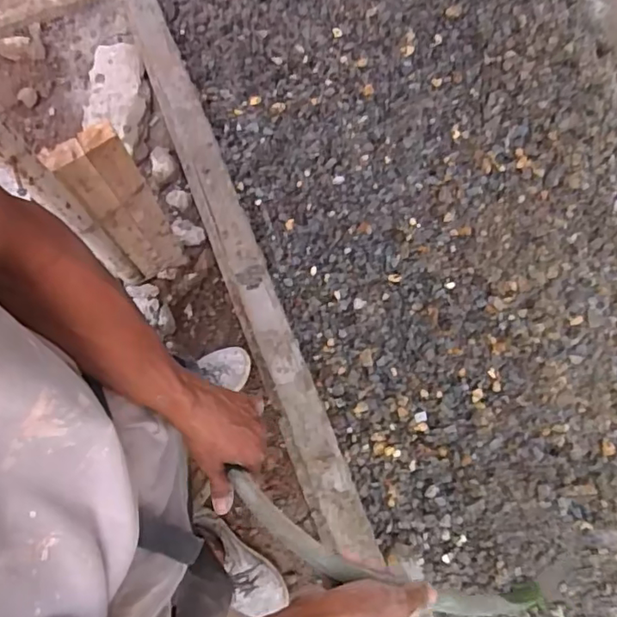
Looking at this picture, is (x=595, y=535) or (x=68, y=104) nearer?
(x=595, y=535)

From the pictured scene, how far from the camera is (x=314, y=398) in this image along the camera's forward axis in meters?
1.12

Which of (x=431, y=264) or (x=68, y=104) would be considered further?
(x=68, y=104)

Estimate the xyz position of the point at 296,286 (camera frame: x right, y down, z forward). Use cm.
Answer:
(-2.7, -4.9, 122.2)

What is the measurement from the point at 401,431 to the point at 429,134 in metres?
0.66

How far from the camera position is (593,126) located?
1.27 m

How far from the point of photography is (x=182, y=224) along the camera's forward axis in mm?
1368

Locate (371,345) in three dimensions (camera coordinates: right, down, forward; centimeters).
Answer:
(13.0, 7.6, 117.0)

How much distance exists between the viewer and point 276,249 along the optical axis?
1234mm

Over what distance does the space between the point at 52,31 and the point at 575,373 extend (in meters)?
1.60

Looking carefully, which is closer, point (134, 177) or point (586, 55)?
point (134, 177)

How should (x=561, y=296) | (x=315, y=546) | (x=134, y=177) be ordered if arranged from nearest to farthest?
1. (x=315, y=546)
2. (x=134, y=177)
3. (x=561, y=296)

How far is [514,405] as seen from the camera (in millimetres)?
1164

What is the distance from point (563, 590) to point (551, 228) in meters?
0.73

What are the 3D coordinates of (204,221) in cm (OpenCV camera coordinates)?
(-26.1, -21.8, 138.0)

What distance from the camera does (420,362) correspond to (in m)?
1.18

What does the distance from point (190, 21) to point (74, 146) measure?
2.259 feet

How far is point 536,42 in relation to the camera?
131.3cm

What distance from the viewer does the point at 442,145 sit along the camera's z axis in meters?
1.28

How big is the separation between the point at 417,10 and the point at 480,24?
0.15 metres

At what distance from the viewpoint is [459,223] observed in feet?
4.15

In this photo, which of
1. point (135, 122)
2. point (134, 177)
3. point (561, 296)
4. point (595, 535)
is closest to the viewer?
point (134, 177)

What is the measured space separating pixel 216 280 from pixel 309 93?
1.638 ft
